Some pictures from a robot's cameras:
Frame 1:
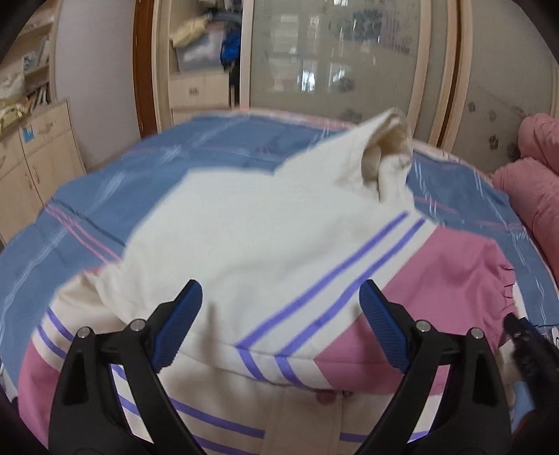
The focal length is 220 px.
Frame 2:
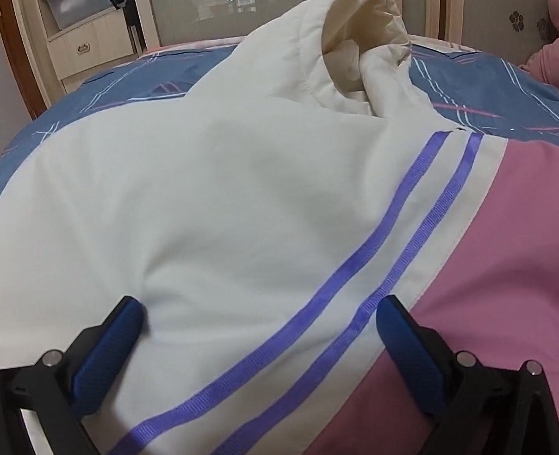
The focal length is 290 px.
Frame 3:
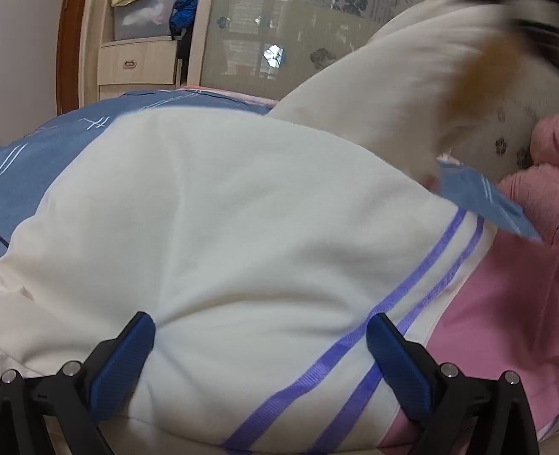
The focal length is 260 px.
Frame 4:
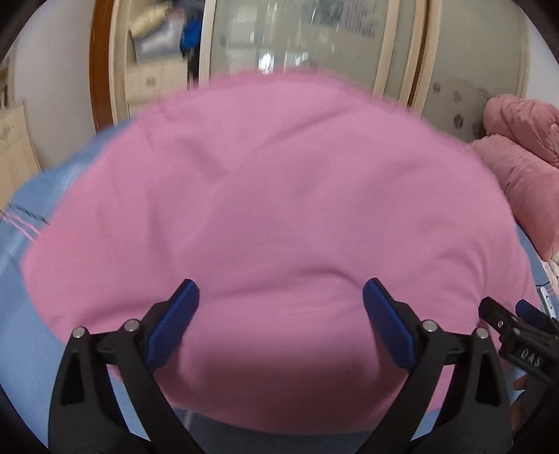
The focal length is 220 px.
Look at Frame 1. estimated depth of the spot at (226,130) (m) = 0.603
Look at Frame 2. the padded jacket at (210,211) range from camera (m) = 0.112
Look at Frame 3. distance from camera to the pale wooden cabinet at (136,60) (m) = 0.838
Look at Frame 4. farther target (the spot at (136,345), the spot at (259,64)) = spot at (259,64)
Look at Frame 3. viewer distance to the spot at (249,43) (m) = 0.760
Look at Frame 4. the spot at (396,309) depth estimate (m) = 0.077
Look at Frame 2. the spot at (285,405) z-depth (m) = 0.083
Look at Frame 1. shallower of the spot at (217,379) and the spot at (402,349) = spot at (402,349)
